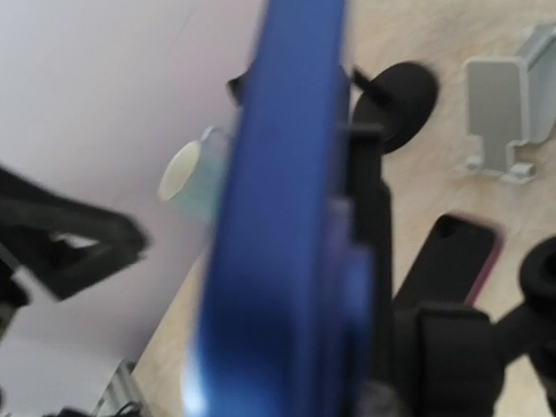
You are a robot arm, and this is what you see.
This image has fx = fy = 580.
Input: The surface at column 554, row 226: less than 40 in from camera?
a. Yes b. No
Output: a
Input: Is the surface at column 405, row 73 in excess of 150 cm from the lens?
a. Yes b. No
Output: b
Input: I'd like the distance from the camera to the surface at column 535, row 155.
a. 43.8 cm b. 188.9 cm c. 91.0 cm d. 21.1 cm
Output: a
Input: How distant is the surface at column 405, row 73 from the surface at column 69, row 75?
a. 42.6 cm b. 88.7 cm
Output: a
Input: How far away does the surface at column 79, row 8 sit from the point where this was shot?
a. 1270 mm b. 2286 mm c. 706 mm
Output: c
